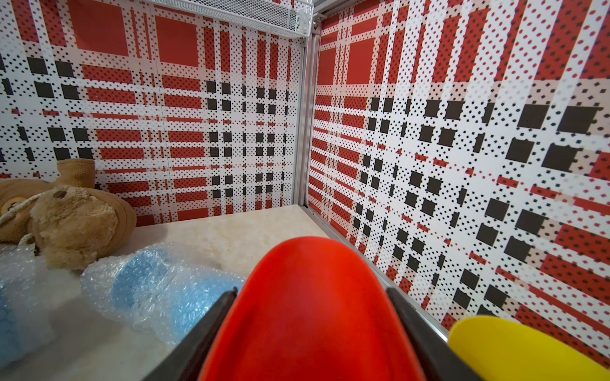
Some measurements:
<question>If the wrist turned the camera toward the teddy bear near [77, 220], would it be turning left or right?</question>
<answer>left</answer>
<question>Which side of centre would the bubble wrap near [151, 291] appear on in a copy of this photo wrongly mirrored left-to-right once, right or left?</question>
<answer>right</answer>
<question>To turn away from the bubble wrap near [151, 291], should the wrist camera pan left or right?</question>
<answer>right</answer>
